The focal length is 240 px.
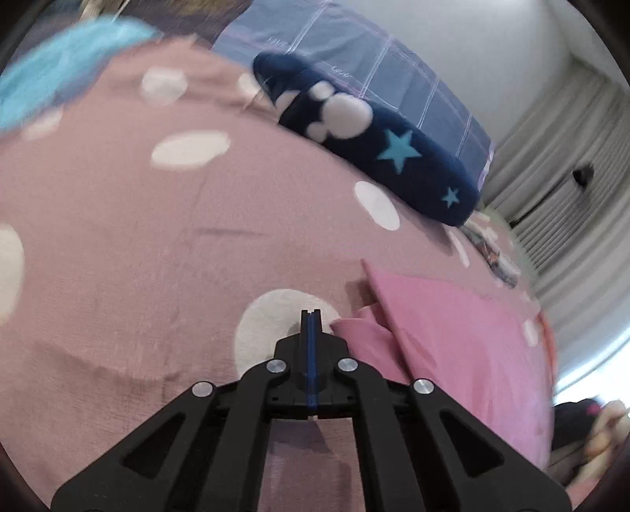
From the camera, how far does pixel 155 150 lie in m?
0.149

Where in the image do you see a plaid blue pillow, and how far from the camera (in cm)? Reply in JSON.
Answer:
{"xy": [394, 79], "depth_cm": 74.2}

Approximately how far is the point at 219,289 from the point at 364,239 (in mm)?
128

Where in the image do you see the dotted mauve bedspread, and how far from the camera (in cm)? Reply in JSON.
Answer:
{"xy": [158, 256], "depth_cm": 10.0}

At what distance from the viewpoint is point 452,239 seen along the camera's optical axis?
0.337 metres

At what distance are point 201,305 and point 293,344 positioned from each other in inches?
1.73

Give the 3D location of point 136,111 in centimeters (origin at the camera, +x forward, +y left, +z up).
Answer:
(17.0, 18.6, 15.2)

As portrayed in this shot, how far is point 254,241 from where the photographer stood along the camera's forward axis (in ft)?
0.448

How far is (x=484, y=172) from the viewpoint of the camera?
3.646 ft

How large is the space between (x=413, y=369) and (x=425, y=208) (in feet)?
0.791

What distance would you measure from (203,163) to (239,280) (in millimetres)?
104

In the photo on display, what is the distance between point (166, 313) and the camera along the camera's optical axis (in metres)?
0.087

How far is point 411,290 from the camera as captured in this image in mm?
182

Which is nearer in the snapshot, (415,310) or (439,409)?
(439,409)

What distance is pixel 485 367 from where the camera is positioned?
0.171 meters

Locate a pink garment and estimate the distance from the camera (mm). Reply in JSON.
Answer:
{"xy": [453, 335], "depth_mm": 178}

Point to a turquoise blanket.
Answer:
(59, 87)

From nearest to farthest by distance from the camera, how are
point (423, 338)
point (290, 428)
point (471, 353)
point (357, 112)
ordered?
1. point (290, 428)
2. point (423, 338)
3. point (471, 353)
4. point (357, 112)

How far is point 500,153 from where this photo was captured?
48.31 inches

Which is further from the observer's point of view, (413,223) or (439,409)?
(413,223)

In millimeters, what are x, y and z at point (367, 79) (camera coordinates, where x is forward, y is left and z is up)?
(714, -205, 659)
